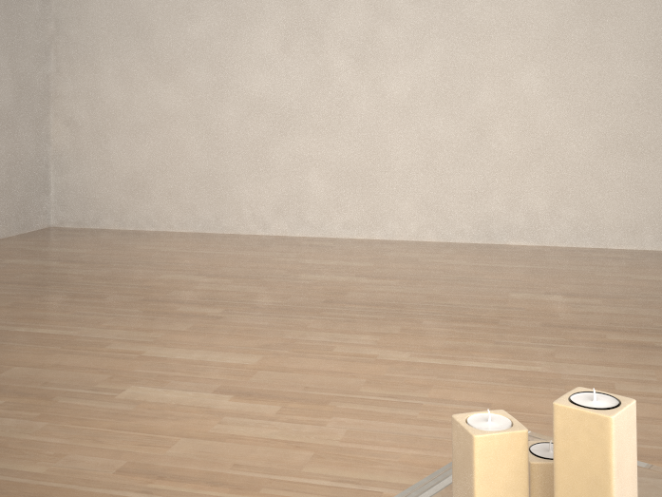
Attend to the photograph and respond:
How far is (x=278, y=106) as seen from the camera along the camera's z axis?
471cm

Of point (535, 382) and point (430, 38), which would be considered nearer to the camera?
point (535, 382)

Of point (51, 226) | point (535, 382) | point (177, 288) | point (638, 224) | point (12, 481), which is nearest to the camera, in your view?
point (12, 481)

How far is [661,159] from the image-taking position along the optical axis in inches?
166

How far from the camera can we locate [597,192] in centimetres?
432

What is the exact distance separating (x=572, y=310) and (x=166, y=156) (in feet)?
8.93

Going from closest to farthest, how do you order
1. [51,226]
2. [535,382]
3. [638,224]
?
[535,382], [638,224], [51,226]

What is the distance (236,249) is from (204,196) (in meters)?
0.66

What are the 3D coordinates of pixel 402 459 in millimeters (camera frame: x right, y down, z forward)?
(150, 433, 1878)

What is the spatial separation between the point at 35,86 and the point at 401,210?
2.32 metres

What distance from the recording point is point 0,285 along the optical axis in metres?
3.58

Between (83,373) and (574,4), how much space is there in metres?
3.07

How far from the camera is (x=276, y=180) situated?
4.79 m

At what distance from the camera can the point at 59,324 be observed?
2.96 m

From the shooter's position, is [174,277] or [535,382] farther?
[174,277]

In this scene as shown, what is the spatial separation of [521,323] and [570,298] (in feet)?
1.45

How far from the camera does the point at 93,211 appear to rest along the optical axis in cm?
514

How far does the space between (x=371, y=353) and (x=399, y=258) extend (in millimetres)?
1540

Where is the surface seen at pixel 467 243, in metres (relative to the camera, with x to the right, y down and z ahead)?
(0.73, -0.03, 4.53)

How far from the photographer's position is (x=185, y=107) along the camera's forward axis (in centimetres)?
487

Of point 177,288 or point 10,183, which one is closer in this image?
point 177,288

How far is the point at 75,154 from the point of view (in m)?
5.12

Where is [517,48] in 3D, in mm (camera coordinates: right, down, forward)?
(991, -1044, 4301)
